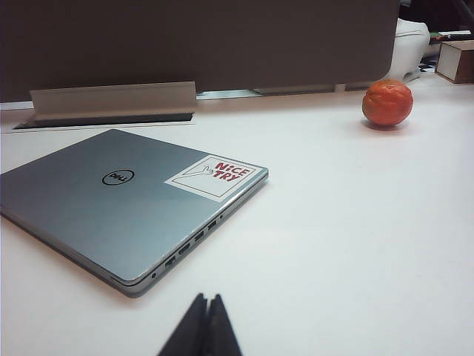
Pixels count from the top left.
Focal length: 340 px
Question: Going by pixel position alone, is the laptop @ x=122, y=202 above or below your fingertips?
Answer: The laptop @ x=122, y=202 appears above the fingertips in the picture.

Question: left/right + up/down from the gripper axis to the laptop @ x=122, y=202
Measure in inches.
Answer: The sideways and vertical offset from the gripper's axis to the laptop @ x=122, y=202 is 5.2 in left and 5.7 in down.

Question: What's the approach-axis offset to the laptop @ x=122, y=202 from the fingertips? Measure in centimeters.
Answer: It's 24.9 cm.

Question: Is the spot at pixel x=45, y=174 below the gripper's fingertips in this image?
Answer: No.

